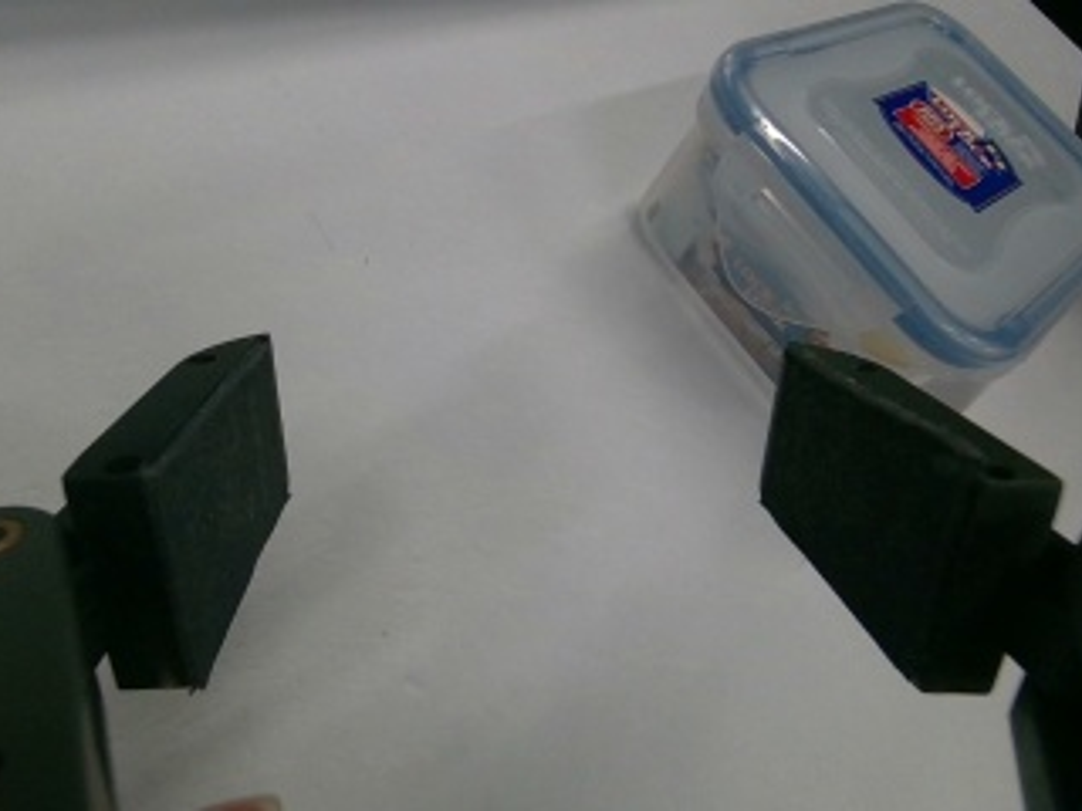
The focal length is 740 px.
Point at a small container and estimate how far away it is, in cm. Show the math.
Location: (887, 214)
Edge pixels: (722, 58), (1021, 356)
Apparent size = √((1021 − 722)² + (356 − 58)²) = 422 px
Real size ≈ 9.0 cm
Distance from the camera = focal length × real size / apparent size = 740 × 9.0 / 422 = 15.8 cm
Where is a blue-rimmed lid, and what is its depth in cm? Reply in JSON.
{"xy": [972, 204], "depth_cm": 17.1}
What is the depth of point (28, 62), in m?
0.161
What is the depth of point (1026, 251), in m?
0.170
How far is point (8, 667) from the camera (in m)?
0.054
